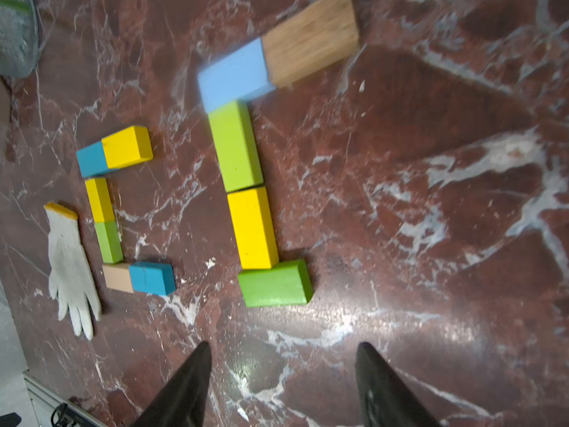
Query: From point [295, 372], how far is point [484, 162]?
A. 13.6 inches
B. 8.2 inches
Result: B
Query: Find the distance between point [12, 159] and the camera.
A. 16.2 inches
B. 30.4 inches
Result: A
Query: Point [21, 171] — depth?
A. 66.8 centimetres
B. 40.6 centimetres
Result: B
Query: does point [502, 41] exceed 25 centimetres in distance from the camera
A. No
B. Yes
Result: A
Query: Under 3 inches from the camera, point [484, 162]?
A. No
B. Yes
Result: A
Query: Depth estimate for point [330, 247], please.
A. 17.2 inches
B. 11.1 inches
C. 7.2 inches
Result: C
